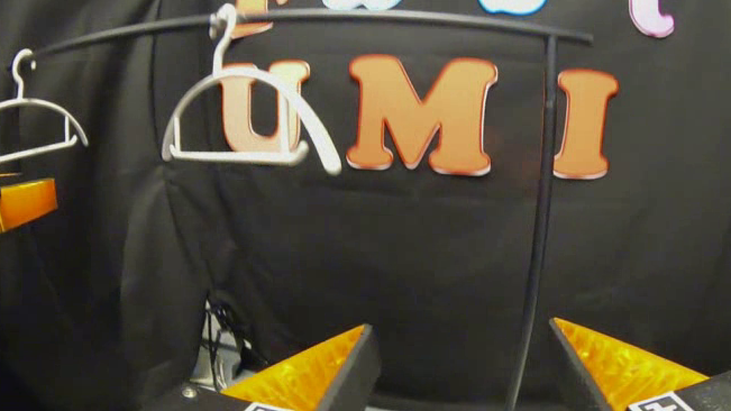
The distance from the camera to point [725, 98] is 62.9 cm.
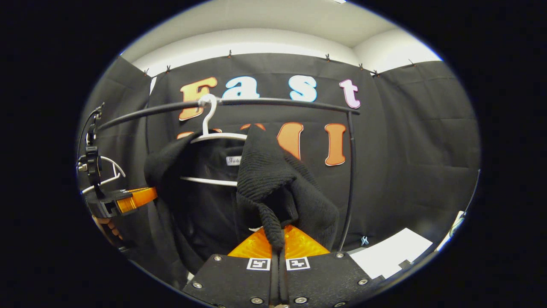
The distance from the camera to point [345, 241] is 104.3 cm.
